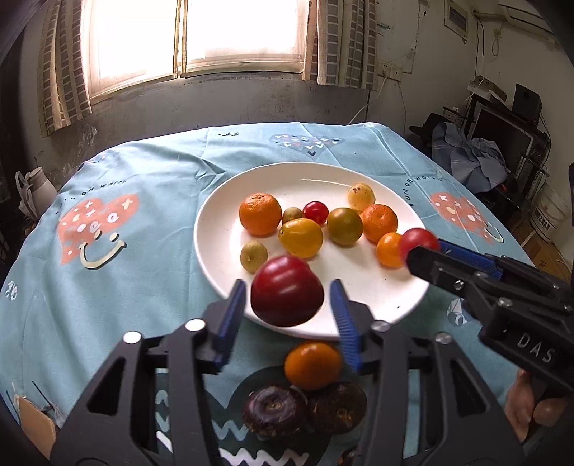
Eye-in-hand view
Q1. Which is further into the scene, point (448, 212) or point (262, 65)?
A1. Point (262, 65).

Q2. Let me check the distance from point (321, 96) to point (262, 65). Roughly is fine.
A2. 32 cm.

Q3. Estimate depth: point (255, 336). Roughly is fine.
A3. 16 cm.

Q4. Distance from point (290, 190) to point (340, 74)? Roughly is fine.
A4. 71 cm.

